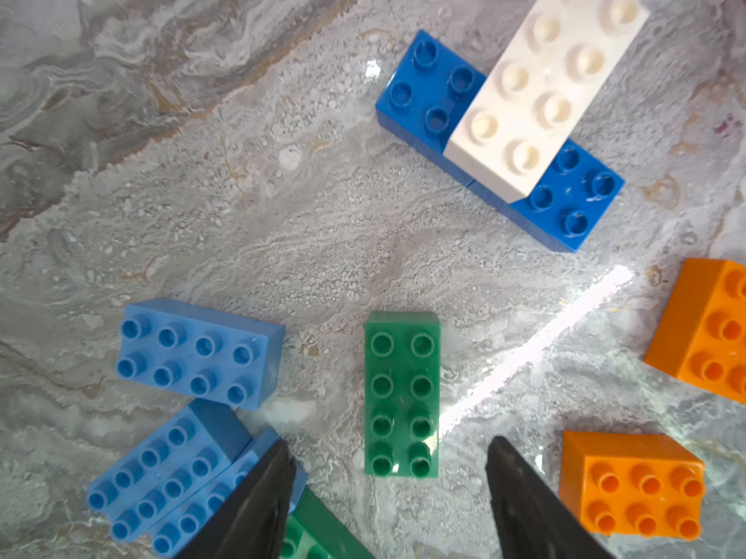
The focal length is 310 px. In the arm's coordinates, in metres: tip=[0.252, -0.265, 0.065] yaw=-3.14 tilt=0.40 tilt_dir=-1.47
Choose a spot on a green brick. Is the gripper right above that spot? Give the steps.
Green brick: at (402, 350)
Spot straight below the gripper: (394, 397)
Error right in the picture ~ 0.003 m
Error up in the picture ~ 0.019 m
Picture right, in the arm's axes = (cos(yaw), sin(yaw)) = (cos(-3.14), sin(-3.14)) = (-1.000, -0.002)
Picture up, in the arm's axes = (-sin(yaw), cos(yaw)) = (0.002, -1.000)
Move = error right * picture right + error up * picture up = 0.003 * (-1.000, -0.002) + 0.019 * (0.002, -1.000) = (-0.003, -0.019) m
Target = tip + move = (0.252, -0.265) + (-0.003, -0.019) = (0.249, -0.284) m
Length of the move = sqrt((-0.003)**2 + (-0.019)**2) = 0.019 m
Lined up (within 0.02 m)? 0.019 < 0.02, so yes
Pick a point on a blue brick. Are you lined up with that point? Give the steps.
Blue brick: at (200, 352)
Spot straight below the gripper: (394, 397)
Error right in the picture ~ -0.081 m
Error up in the picture ~ 0.019 m
Picture right, in the arm's axes = (cos(yaw), sin(yaw)) = (cos(-3.14), sin(-3.14)) = (-1.000, -0.002)
Picture up, in the arm's axes = (-sin(yaw), cos(yaw)) = (0.002, -1.000)
Move = error right * picture right + error up * picture up = -0.081 * (-1.000, -0.002) + 0.019 * (0.002, -1.000) = (0.081, -0.019) m
Target = tip + move = (0.252, -0.265) + (0.081, -0.019) = (0.333, -0.284) m
Length of the move = sqrt(0.081**2 + (-0.019)**2) = 0.083 m
Lined up (within 0.02 m)? 0.083 >= 0.02, so no
